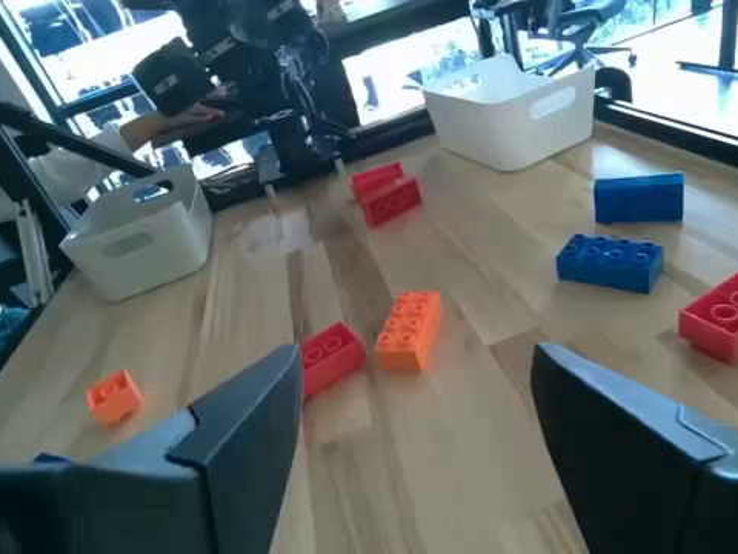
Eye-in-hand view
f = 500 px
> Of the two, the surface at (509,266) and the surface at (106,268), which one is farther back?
the surface at (106,268)
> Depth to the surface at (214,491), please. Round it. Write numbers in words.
six centimetres
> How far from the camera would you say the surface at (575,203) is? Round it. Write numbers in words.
forty-five centimetres
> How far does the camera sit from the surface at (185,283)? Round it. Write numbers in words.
fifty-six centimetres
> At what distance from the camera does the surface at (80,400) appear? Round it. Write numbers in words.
forty-three centimetres
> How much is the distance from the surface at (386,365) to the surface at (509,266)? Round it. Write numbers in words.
fourteen centimetres
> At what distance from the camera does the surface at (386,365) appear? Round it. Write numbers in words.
thirty-four centimetres
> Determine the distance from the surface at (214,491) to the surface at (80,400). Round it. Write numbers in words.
forty-four centimetres
